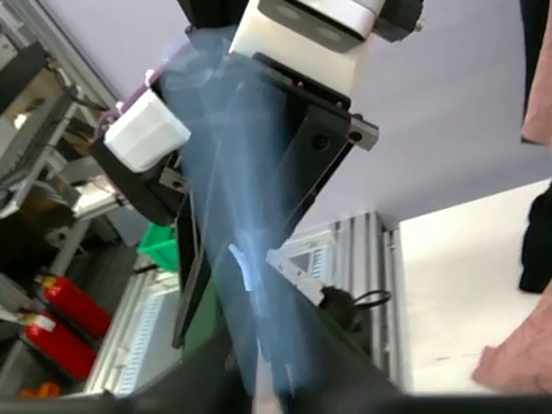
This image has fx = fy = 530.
A string stretched from pixel (202, 383) to pixel (292, 193) would measure 16 cm.
A string stretched from pixel (407, 138) to pixel (466, 375) would measure 38 cm.
A string stretched from pixel (391, 178) to pixel (357, 332) would measure 28 cm.
In camera coordinates, pixel (407, 138) has a depth of 84 cm.
The photo places pixel (466, 375) at a depth of 64 cm.
The camera sees pixel (466, 73) at a depth of 75 cm.
Comparing pixel (357, 332) with pixel (292, 193), the object at greater depth is pixel (357, 332).
By my estimate, pixel (202, 383) is 8 cm from the camera.
